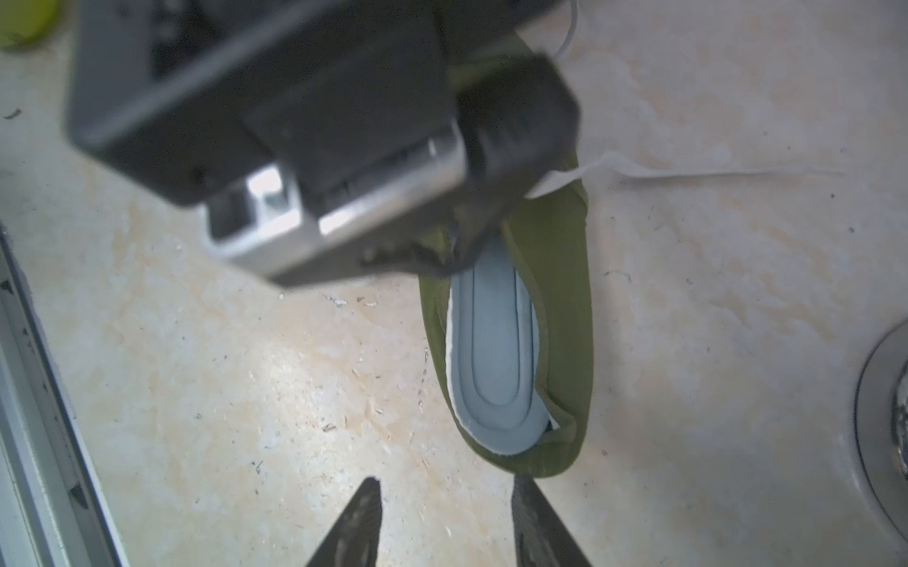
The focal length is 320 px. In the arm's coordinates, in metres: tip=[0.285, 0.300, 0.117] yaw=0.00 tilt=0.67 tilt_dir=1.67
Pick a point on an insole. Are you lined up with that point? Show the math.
Insole: at (493, 327)
Spot straight below the gripper: (463, 422)
Offset right in the picture ≈ 0.017 m
Offset up in the picture ≈ 0.051 m
Picture right, in the arm's axes = (cos(yaw), sin(yaw)) = (cos(0.00), sin(0.00)) = (1.000, 0.000)
Picture up, in the arm's axes = (-sin(yaw), cos(yaw)) = (0.000, 1.000)
Move = offset right · picture right + offset up · picture up = 0.017 · (1.000, 0.000) + 0.051 · (0.000, 1.000) = (0.017, 0.051) m
Goal = tip + move = (0.285, 0.300) + (0.017, 0.051) = (0.302, 0.351) m
Length of the move = √(0.017² + 0.051²) = 0.054 m
Lined up (within 0.02 m)? 0.054 ≥ 0.02, so no
